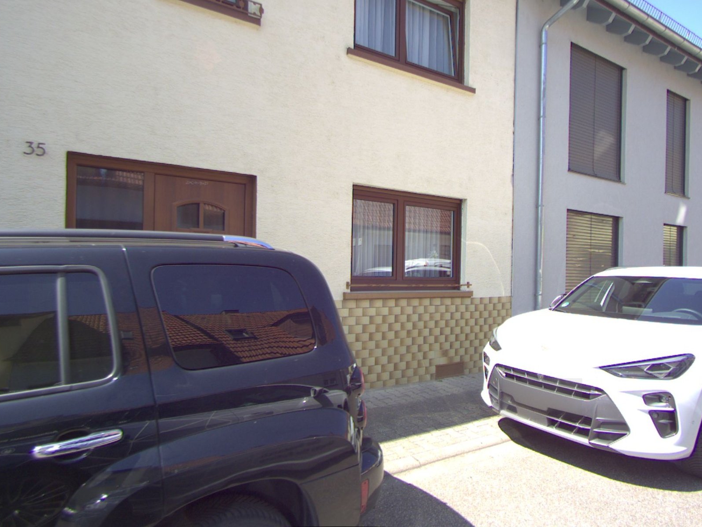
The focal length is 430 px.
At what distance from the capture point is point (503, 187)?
6.85 meters

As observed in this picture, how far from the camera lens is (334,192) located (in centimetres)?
521

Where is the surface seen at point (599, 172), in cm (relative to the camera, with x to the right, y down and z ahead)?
(482, -169, 851)

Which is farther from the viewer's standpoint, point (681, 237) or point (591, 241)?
point (681, 237)

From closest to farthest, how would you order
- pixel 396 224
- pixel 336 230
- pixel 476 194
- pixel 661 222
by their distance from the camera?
pixel 336 230, pixel 396 224, pixel 476 194, pixel 661 222

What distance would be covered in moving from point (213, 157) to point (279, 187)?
771 millimetres

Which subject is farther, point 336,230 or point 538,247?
point 538,247

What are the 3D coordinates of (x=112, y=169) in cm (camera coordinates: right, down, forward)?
(-226, -86, 406)

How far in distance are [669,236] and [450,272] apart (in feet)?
23.2

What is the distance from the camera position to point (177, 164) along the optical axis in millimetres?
4378

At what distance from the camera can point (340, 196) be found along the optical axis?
5.25 meters

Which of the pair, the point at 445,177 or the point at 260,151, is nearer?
the point at 260,151

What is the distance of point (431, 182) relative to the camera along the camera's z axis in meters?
6.03

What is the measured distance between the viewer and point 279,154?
482 centimetres

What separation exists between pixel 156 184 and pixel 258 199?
3.34ft

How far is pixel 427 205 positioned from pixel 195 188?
3.46 m

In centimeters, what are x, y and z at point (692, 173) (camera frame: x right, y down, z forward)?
(820, -208, 1060)

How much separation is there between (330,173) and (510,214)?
3.34 meters

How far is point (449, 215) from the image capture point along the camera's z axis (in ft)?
21.6

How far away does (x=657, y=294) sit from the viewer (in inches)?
231

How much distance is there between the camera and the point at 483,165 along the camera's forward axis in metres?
6.59

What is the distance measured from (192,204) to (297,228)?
3.82 ft

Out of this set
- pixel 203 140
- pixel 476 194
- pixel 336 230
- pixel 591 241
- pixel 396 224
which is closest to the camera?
pixel 203 140
